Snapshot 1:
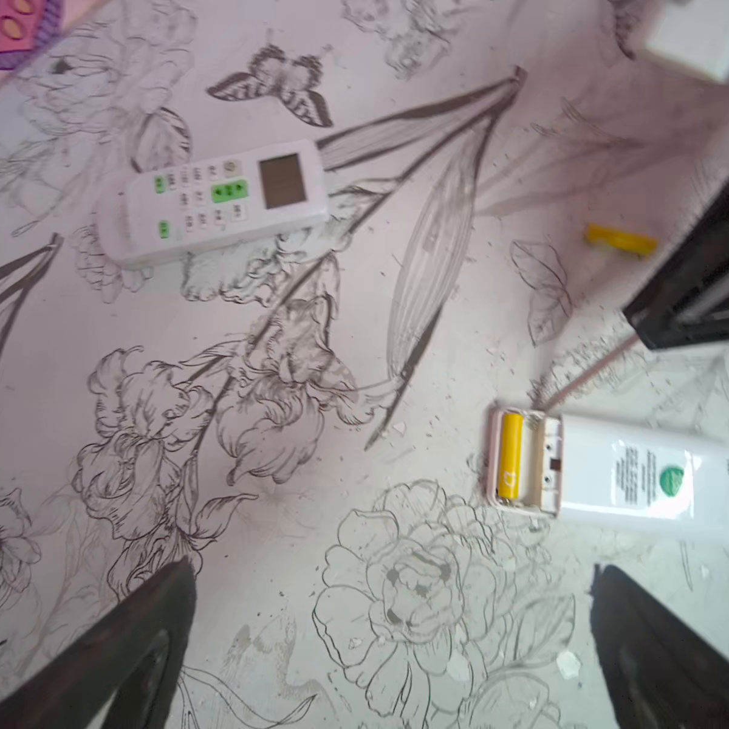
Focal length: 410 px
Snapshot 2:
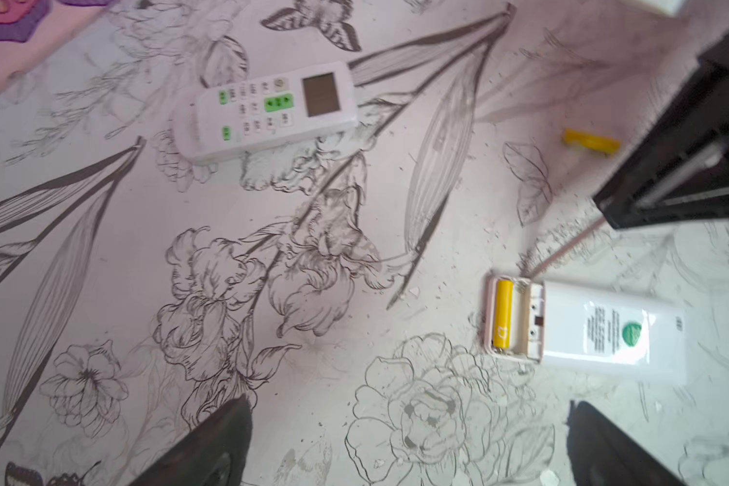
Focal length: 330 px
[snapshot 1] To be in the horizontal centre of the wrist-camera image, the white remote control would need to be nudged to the right.
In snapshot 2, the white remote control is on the left.
